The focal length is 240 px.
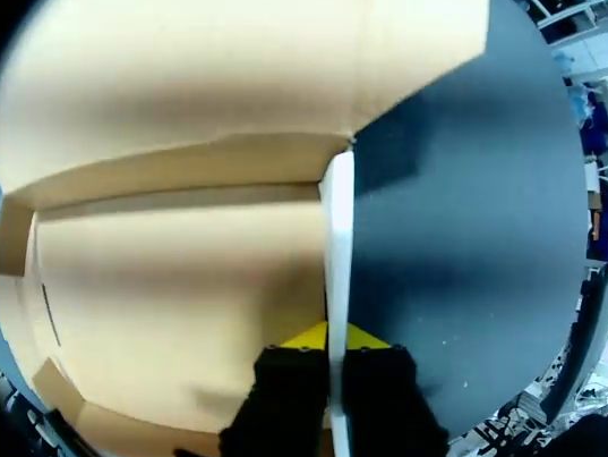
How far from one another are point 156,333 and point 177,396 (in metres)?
0.04

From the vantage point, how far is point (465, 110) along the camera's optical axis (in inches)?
4.56

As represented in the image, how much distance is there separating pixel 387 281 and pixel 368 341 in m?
0.04

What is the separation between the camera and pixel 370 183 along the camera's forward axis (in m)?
0.11

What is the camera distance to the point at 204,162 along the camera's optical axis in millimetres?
71

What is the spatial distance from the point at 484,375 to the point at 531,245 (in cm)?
12.2

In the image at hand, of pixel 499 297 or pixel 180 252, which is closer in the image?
pixel 180 252

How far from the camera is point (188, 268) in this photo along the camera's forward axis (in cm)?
10.1

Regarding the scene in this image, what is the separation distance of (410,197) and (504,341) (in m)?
0.16

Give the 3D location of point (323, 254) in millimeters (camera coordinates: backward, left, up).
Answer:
(-110, -9, -12)

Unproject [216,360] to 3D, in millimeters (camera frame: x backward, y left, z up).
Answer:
(-103, 47, -67)

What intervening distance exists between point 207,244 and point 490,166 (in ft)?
0.58

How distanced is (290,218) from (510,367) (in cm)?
25.7

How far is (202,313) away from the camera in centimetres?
10.2

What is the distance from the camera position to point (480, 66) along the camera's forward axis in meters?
0.12

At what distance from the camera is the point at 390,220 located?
0.359 feet

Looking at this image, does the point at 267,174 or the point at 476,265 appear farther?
the point at 476,265

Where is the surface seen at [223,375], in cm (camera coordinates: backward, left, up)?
(-10.4, 4.5, -7.7)

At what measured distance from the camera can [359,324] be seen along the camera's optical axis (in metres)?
0.11

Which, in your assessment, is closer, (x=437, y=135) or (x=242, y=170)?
(x=242, y=170)

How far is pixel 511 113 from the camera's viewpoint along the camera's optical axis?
0.410ft
